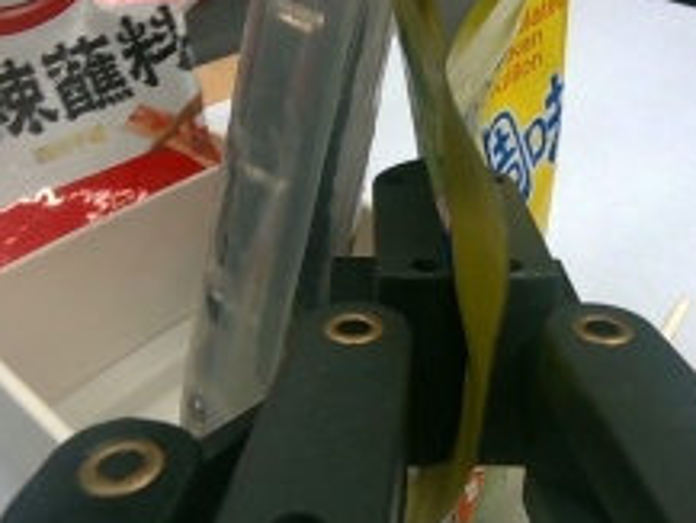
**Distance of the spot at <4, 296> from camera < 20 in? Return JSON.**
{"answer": true}

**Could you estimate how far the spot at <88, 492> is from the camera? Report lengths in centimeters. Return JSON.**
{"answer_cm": 5.8}

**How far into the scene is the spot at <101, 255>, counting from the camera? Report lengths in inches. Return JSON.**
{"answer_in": 9.4}

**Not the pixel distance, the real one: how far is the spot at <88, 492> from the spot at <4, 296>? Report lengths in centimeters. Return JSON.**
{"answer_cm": 17.9}

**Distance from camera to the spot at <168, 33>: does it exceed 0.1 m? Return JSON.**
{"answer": true}

